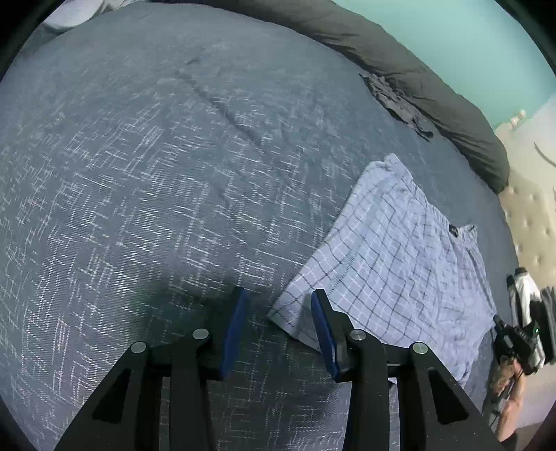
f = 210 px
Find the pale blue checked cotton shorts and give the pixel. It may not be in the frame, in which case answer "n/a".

(392, 264)

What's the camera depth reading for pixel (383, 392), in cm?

4.5 centimeters

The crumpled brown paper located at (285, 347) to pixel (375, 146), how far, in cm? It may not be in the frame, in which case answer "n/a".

n/a

